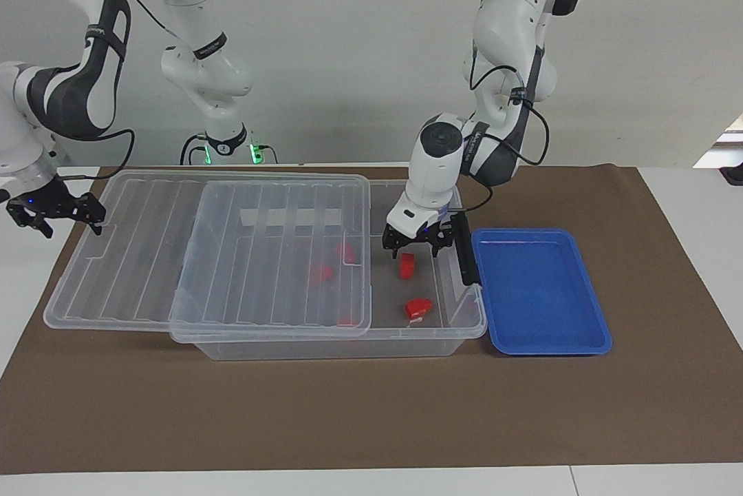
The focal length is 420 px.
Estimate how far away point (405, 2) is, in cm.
147.1
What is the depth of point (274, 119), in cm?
185.3
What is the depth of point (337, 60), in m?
1.631
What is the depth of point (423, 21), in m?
1.534
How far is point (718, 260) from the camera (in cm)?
108.2
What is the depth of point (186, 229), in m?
0.876
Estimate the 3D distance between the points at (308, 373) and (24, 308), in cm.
67.2
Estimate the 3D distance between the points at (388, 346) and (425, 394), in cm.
12.4
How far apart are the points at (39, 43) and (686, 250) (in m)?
2.194
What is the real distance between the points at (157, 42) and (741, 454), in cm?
200.9
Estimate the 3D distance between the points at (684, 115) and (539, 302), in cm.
158.1
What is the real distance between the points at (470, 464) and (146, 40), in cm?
170.3
